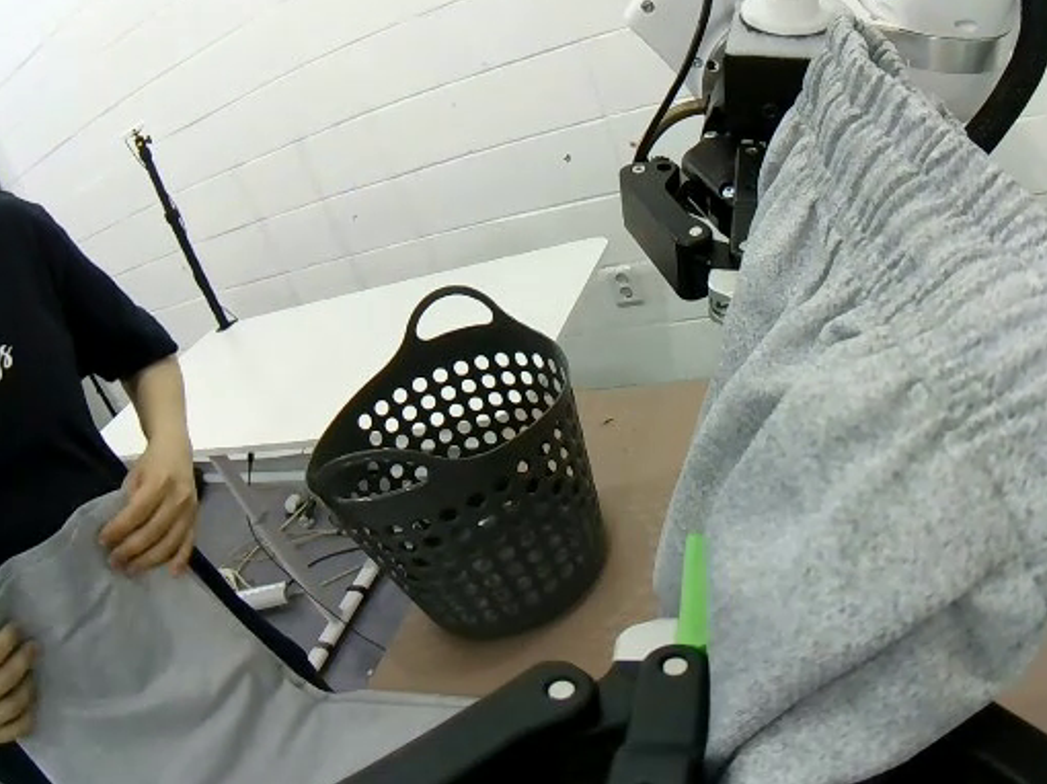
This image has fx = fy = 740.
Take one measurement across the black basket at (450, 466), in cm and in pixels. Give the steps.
Actual size ≈ 27.9 cm
Opposite edges: (365, 387), (602, 560)
Size in pixels = √((602 − 365)² + (560 − 387)²) = 293 px
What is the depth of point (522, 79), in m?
1.818
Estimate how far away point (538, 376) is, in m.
0.682
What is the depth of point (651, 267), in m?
1.999
